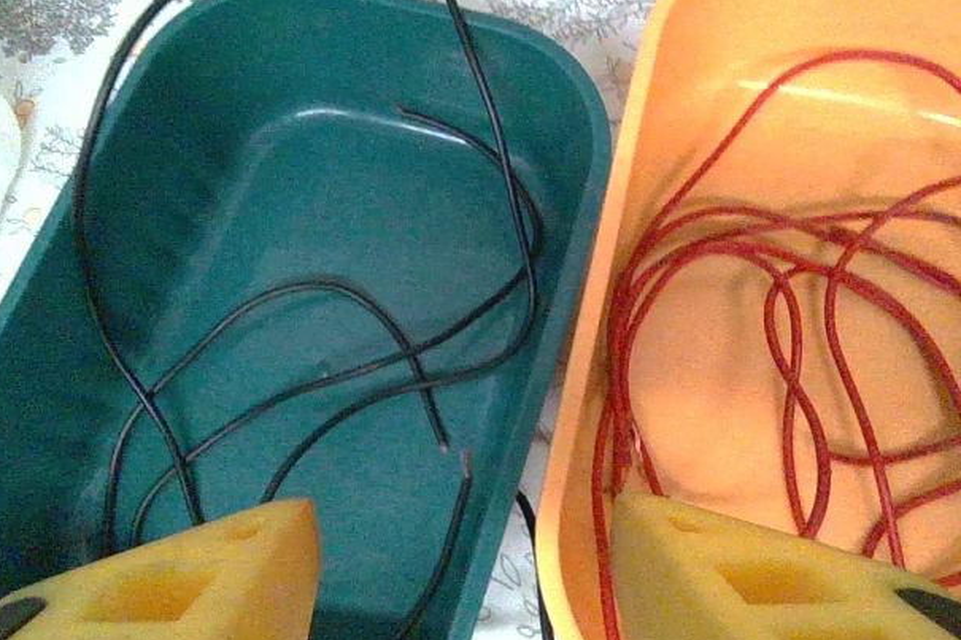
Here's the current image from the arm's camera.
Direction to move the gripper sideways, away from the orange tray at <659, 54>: left.
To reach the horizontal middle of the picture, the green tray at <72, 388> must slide right.
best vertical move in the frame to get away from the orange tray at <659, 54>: down
